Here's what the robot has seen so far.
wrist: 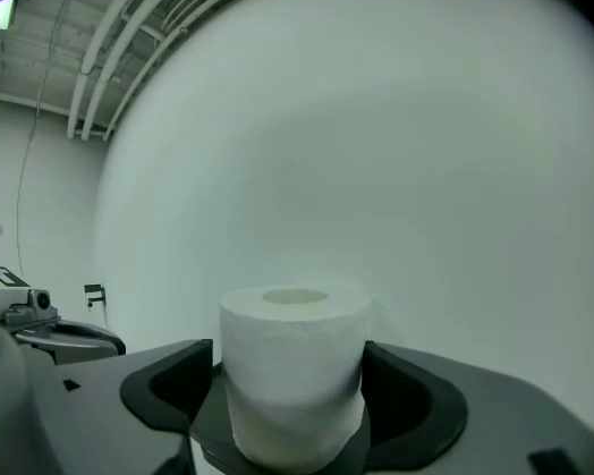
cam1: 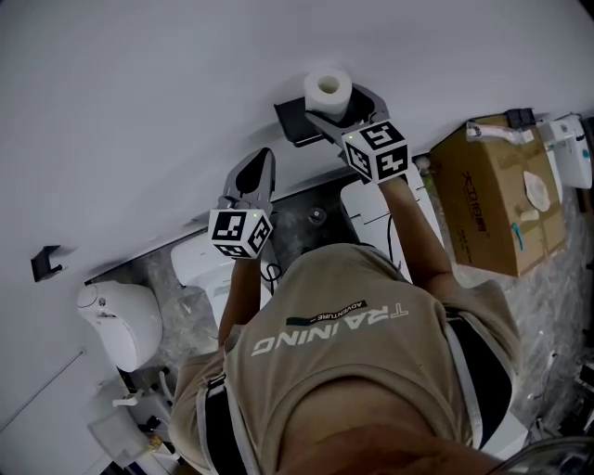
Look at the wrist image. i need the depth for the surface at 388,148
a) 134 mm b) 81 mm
a

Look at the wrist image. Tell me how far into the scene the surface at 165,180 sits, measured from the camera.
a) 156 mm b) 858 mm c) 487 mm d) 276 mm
d

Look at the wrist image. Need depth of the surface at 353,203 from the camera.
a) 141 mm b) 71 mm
a

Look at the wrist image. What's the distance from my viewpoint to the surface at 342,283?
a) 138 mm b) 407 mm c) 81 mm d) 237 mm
a

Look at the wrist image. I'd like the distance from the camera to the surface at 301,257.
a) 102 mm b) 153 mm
b

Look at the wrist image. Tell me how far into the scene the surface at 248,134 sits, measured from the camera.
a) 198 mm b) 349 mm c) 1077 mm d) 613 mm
a

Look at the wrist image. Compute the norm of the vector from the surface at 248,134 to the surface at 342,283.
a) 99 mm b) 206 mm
b

